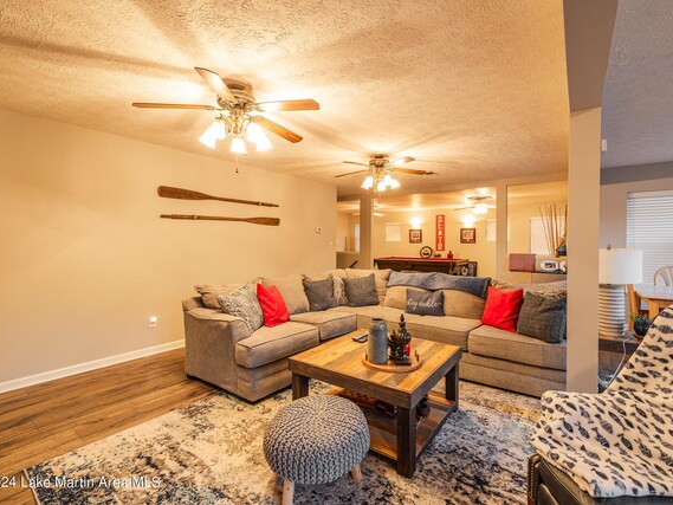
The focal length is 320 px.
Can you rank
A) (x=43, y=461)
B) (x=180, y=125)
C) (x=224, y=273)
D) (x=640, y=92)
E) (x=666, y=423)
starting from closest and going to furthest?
(x=666, y=423), (x=43, y=461), (x=640, y=92), (x=180, y=125), (x=224, y=273)

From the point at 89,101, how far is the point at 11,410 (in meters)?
2.54

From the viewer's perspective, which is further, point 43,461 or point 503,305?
point 503,305

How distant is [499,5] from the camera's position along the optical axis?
1.49 meters

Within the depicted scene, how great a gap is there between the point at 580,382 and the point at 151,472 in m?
2.55

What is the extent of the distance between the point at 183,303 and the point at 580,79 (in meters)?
3.40

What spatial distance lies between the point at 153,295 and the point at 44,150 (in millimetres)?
1753

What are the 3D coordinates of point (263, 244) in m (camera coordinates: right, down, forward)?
(-1.16, -0.13, 5.13)

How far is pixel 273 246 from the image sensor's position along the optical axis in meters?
5.30

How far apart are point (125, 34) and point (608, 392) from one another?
3.11 metres

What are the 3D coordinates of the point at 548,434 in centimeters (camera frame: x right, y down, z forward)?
(85, 73, 124)

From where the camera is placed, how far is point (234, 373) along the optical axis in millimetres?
2683

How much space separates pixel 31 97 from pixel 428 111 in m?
3.28

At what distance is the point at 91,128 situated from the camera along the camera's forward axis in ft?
11.1

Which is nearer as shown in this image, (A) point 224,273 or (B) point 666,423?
(B) point 666,423

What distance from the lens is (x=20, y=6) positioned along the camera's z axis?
65.9 inches

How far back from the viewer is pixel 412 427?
1.73 metres

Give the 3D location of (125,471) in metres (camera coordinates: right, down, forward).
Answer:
(-1.18, 1.23, 1.85)

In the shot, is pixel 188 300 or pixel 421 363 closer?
pixel 421 363

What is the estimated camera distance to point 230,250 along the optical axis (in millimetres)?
4670

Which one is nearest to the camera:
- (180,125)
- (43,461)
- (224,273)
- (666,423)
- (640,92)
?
(666,423)

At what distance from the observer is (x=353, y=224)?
11.8 m

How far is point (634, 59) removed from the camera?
1.89 metres
